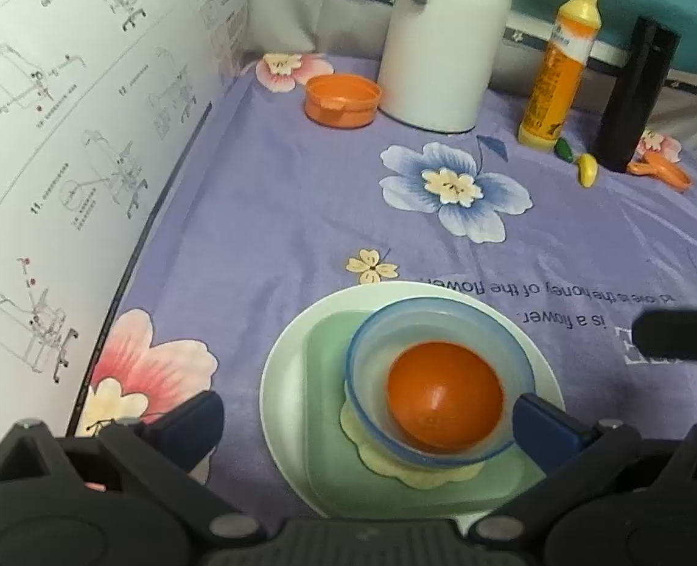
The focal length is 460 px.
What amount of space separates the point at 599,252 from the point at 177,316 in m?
0.40

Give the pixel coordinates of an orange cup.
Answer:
[341, 98]

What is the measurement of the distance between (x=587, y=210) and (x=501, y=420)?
1.169 ft

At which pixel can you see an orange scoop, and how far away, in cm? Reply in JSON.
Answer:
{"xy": [663, 173], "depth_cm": 56.4}

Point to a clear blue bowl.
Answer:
[422,321]

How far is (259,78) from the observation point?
1.828ft

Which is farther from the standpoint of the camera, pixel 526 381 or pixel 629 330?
pixel 629 330

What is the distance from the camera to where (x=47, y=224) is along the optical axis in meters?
0.26

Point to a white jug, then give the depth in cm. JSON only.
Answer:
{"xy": [444, 29], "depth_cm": 44.9}

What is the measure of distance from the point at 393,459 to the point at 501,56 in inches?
23.04

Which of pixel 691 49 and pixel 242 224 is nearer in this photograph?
pixel 242 224

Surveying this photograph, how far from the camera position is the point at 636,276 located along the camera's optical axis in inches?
15.65

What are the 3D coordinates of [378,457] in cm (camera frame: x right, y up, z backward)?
(1.6, -9.4, -23.1)

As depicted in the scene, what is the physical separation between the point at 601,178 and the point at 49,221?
1.991ft

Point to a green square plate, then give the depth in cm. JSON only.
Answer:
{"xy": [328, 382], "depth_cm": 26.5}

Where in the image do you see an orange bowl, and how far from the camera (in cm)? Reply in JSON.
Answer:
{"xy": [444, 394], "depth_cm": 24.1}

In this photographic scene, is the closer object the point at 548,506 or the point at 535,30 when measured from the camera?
the point at 548,506

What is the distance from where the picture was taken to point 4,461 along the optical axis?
0.228 feet

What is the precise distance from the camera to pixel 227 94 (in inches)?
20.47

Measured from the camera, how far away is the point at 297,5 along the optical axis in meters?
0.59

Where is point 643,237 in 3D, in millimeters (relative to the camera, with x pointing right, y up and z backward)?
(349, 55, -452)

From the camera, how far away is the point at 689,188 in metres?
0.58

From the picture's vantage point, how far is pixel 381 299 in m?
0.31
